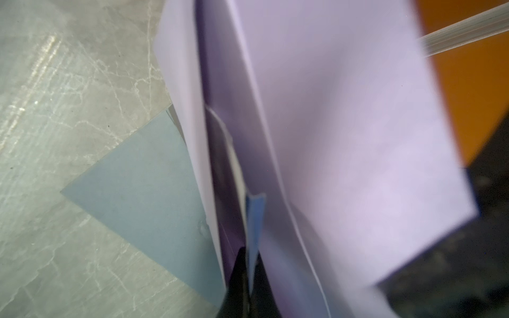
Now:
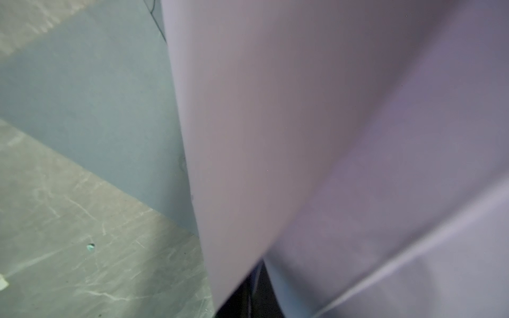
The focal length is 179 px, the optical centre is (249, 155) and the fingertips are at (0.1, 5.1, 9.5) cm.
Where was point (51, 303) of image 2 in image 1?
out of view
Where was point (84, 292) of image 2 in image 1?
out of view
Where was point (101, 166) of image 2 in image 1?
[138, 237]
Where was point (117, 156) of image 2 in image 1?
[149, 226]
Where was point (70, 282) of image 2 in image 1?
out of view
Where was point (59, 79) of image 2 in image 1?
[118, 175]
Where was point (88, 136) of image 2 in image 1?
[131, 212]
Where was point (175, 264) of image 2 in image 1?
out of view
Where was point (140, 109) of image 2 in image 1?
[167, 186]
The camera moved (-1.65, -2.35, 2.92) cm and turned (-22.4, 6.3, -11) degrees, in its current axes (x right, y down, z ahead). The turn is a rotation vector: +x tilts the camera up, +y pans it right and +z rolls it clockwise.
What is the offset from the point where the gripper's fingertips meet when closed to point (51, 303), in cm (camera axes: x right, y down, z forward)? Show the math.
Same point in image 1: out of view, so can't triangulate
Depth ≈ 14.5 cm
Right of the camera ≈ -16.1 cm
Down from the camera ≈ 11.3 cm
Offset = (right, down, depth) − fingertips = (-16.1, 11.3, 14.5) − (0.1, 5.1, 9.5) = (-16.2, 6.2, 5.0) cm
Would the fingertips close on that exact spot? no
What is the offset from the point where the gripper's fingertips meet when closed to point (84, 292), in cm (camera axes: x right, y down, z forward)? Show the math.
Same point in image 1: out of view, so can't triangulate
Depth ≈ 15.8 cm
Right of the camera ≈ -14.6 cm
Down from the camera ≈ 11.4 cm
Offset = (right, down, depth) − fingertips = (-14.6, 11.4, 15.8) − (0.1, 5.1, 9.5) = (-14.7, 6.3, 6.3) cm
Would the fingertips close on that exact spot? no
